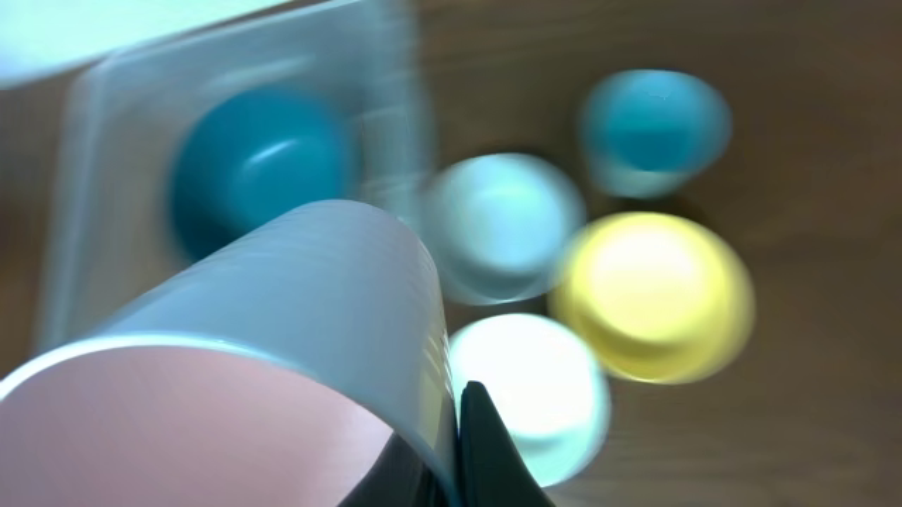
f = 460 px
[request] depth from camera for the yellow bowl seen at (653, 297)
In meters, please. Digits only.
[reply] 0.359
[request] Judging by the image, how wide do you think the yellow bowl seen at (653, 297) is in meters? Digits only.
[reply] 0.145
